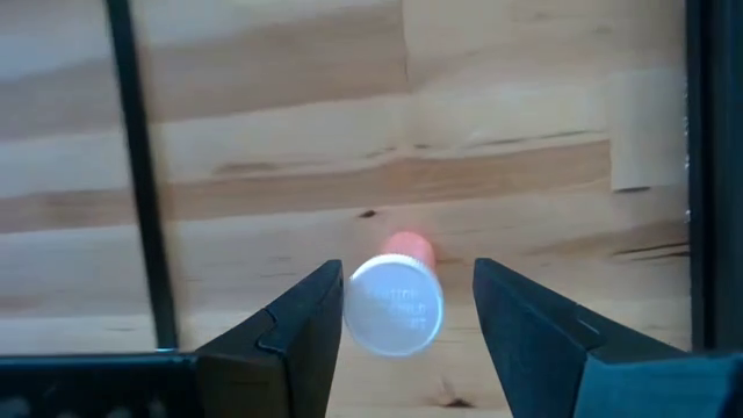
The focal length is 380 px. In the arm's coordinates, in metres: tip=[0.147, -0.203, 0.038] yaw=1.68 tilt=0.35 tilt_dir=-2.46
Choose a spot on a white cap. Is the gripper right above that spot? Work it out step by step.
White cap: at (392, 301)
Where the gripper would land: (415, 274)
Offset right in the image ≈ -0.005 m
Offset up in the image ≈ -0.007 m
Image right, in the arm's axes = (cos(yaw), sin(yaw)) = (cos(1.68), sin(1.68)) = (-0.109, 0.994)
Image up, in the arm's axes = (-sin(yaw), cos(yaw)) = (-0.994, -0.109)
Move = offset right × image right + offset up × image up = -0.005 × (-0.109, 0.994) + (-0.007) × (-0.994, -0.109) = (0.008, -0.004) m
New position = tip + move = (0.147, -0.203) + (0.008, -0.004) = (0.155, -0.207) m
Length of the move = √(0.008² + (-0.004)²) = 0.009 m
Lined up (within 0.02 m)? 0.009 < 0.02, so yes
